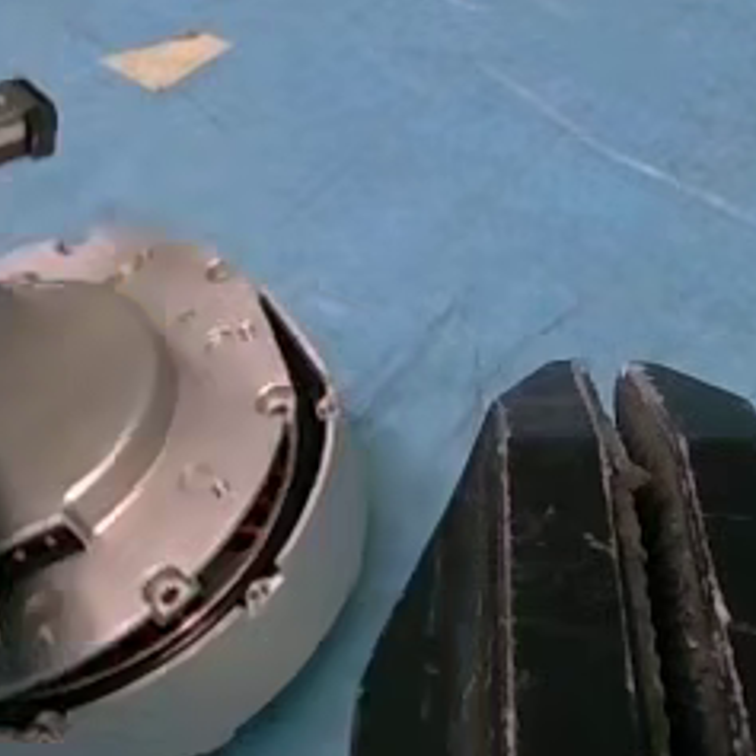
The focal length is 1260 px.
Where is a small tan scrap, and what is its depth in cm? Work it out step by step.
Position in the image: (164, 59)
Edges: (122, 75), (230, 47)
Span in the image = √((230 − 122)² + (75 − 47)²) = 112 px
True span ≈ 3.1 cm
Depth = focal length × true span ÷ span in the image = 1260 × 3.1 ÷ 112 = 34.9 cm
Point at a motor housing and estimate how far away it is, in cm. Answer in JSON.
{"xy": [170, 706], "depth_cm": 18.3}
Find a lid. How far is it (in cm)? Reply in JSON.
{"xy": [74, 387], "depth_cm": 19.8}
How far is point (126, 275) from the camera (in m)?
0.22
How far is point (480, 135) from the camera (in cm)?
30.0
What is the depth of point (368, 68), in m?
0.33
